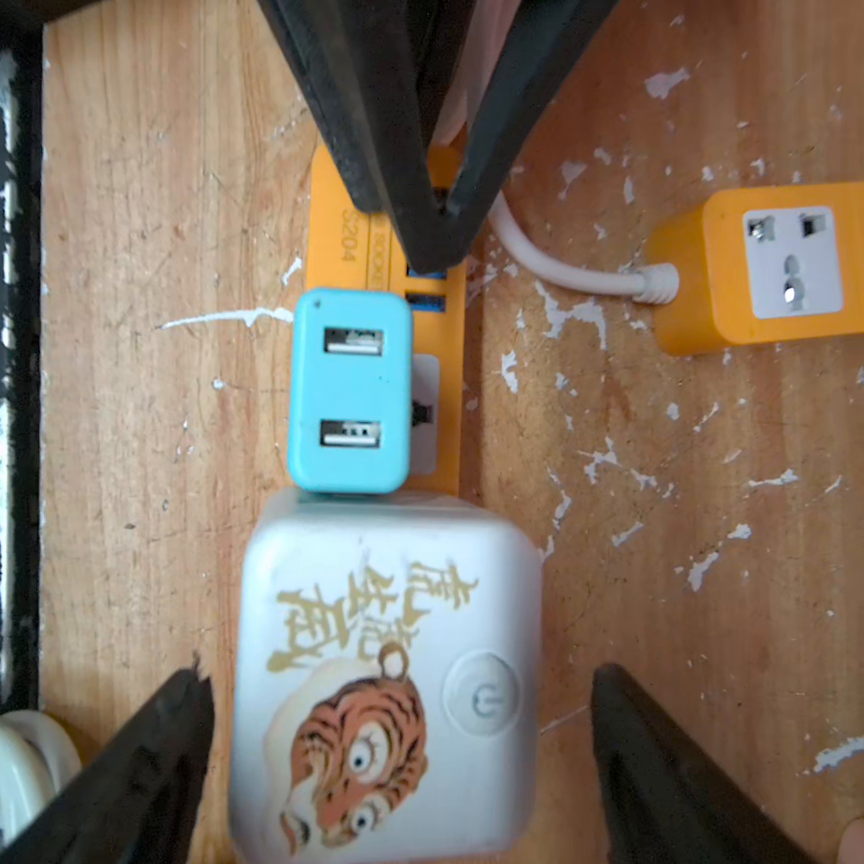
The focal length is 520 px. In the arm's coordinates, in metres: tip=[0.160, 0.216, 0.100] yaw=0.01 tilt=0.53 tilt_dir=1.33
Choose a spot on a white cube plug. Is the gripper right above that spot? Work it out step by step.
White cube plug: at (386, 668)
Spot straight below the gripper: (402, 697)
Error right in the picture ≈ -0.004 m
Error up in the picture ≈ 0.008 m
Picture right, in the arm's axes = (cos(yaw), sin(yaw)) = (cos(0.01), sin(0.01)) = (1.000, 0.010)
Picture up, in the arm's axes = (-sin(yaw), cos(yaw)) = (-0.010, 1.000)
Move = error right × picture right + error up × picture up = -0.004 × (1.000, 0.010) + 0.008 × (-0.010, 1.000) = (-0.004, 0.008) m
Target = tip + move = (0.160, 0.216) + (-0.004, 0.008) = (0.156, 0.224) m
Distance to move = √((-0.004)² + 0.008²) = 0.009 m
Lined up (within 0.02 m)? 0.009 < 0.02, so yes
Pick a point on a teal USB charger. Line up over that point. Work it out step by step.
Teal USB charger: at (351, 389)
Spot straight below the gripper: (402, 697)
Error right in the picture ≈ -0.009 m
Error up in the picture ≈ 0.053 m
Picture right, in the arm's axes = (cos(yaw), sin(yaw)) = (cos(0.01), sin(0.01)) = (1.000, 0.010)
Picture up, in the arm's axes = (-sin(yaw), cos(yaw)) = (-0.010, 1.000)
Move = error right × picture right + error up × picture up = -0.009 × (1.000, 0.010) + 0.053 × (-0.010, 1.000) = (-0.010, 0.053) m
Target = tip + move = (0.160, 0.216) + (-0.010, 0.053) = (0.150, 0.269) m
Distance to move = √((-0.010)² + 0.053²) = 0.054 m
Already lined up (within 0.02 m)? 0.054 ≥ 0.02, so no
